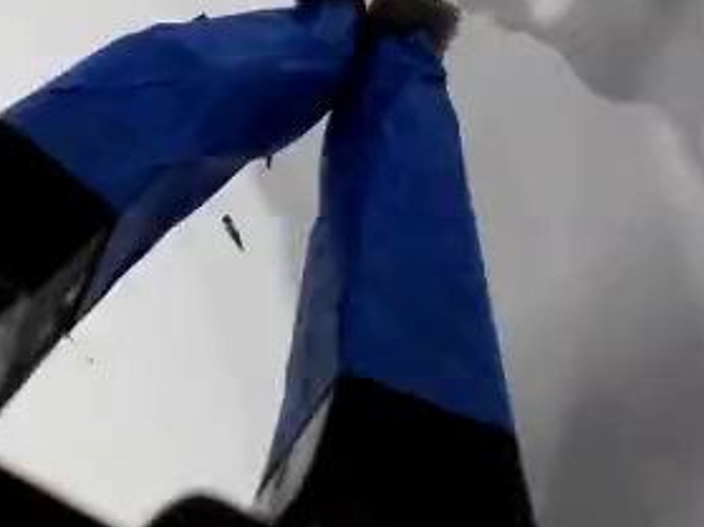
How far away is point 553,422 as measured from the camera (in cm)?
19.0

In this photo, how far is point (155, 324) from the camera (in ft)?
0.771

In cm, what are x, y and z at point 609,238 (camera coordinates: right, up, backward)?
(3.7, 0.4, -17.7)

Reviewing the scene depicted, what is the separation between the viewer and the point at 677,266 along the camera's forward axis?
0.567 ft

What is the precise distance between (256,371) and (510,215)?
6.3 centimetres

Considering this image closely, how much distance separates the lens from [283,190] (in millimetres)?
211

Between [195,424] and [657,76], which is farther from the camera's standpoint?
[195,424]

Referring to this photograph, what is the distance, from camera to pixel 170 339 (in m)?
0.234

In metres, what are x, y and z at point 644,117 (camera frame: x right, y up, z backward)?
(0.040, 0.020, -0.170)

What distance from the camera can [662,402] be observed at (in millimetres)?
180

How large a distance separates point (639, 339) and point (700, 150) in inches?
1.16

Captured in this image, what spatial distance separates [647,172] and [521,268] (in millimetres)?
25

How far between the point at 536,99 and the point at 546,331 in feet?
0.115

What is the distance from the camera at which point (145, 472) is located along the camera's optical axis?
0.808 ft

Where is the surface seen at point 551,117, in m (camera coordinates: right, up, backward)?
(0.029, 0.021, -0.177)

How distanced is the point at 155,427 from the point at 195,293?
0.031 meters

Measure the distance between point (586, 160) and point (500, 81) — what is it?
1.7cm

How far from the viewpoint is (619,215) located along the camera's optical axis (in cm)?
17.5

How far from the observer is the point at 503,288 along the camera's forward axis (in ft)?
0.620
